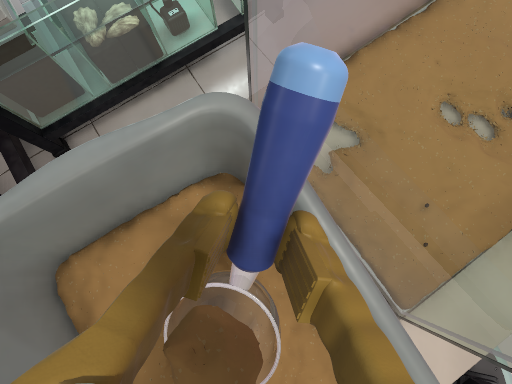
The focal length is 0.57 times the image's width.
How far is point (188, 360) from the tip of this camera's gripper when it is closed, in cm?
9.5

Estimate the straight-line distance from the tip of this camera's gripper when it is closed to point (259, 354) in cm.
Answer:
9.3

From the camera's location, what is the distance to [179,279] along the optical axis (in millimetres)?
86

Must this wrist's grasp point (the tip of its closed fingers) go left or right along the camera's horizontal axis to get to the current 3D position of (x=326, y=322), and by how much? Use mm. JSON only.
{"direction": "right", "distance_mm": 23}

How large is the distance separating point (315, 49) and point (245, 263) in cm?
8.4

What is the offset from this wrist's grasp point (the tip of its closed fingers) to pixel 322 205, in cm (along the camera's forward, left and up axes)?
(12.9, -5.9, 0.5)

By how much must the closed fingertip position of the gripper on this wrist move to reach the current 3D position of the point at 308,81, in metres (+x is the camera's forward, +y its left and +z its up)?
(-0.044, -0.016, 0.051)

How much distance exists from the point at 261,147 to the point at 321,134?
0.021 m

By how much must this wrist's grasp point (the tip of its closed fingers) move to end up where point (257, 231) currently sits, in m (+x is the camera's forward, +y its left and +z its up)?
(-0.017, 0.000, 0.001)

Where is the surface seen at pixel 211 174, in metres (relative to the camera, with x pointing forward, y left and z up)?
(0.389, 0.058, 0.023)

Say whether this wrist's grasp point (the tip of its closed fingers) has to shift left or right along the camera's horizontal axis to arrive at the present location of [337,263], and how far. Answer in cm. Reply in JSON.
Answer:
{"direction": "right", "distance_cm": 3.0}

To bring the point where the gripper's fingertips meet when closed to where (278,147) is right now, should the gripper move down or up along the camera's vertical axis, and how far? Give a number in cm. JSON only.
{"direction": "up", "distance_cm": 3.2}

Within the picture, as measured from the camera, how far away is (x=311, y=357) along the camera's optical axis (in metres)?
0.349

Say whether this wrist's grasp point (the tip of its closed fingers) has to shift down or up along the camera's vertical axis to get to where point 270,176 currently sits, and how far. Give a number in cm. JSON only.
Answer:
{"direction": "up", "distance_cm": 2.2}

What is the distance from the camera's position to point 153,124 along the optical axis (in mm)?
277

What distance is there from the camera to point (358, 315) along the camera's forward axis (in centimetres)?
9.0

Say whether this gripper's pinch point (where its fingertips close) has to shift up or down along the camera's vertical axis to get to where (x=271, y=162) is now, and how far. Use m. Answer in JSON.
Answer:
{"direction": "up", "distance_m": 0.027}

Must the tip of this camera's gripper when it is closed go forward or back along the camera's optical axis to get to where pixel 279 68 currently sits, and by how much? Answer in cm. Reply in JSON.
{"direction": "back", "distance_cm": 3.9}

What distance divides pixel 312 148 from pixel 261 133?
19 mm

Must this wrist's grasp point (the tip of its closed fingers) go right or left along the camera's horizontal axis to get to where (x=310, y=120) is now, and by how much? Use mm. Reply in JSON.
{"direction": "right", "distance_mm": 17}
